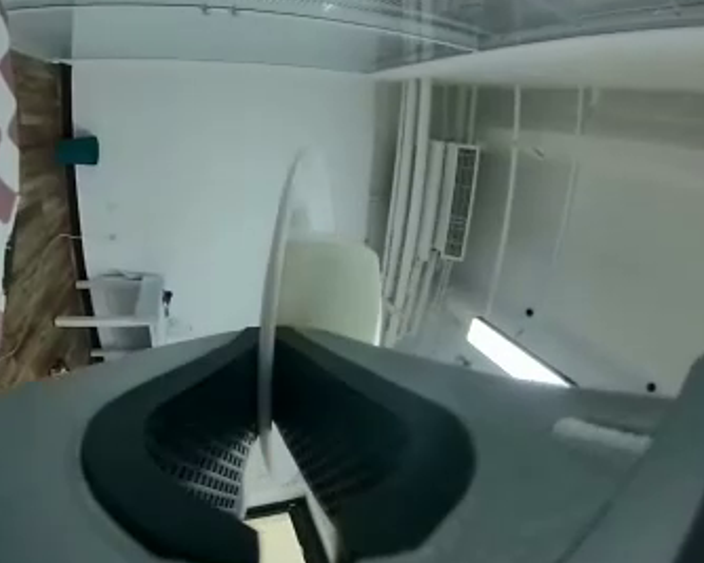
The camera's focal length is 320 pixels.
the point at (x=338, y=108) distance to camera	2.43 m
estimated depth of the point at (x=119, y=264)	2.20 m
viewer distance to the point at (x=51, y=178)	1.46 m
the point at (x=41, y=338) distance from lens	1.49 m
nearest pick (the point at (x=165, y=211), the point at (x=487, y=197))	The point at (x=165, y=211)
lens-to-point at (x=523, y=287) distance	2.68 m
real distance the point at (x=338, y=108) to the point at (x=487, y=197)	1.56 m
